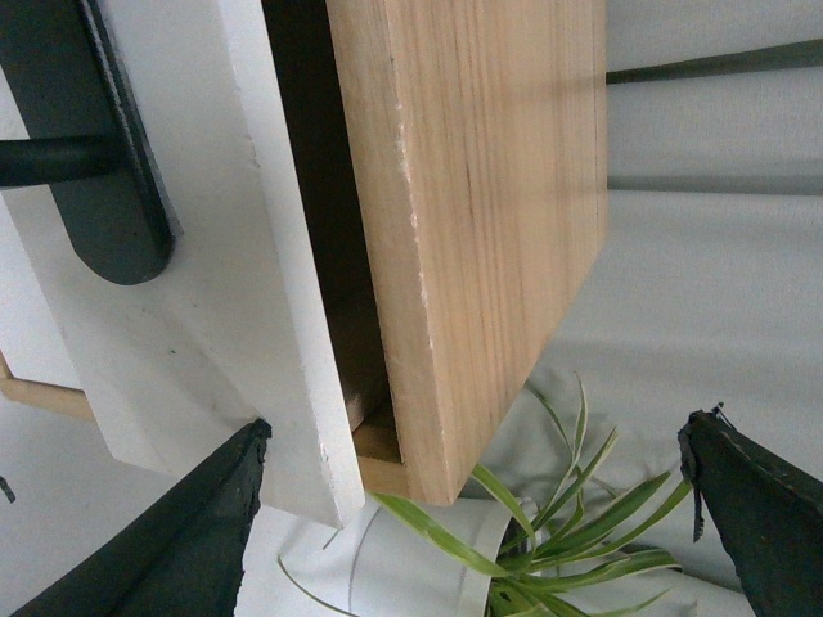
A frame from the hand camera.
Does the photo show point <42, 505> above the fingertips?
no
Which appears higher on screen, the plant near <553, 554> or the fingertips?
the fingertips
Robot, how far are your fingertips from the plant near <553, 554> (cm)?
42.6 cm
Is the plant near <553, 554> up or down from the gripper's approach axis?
down
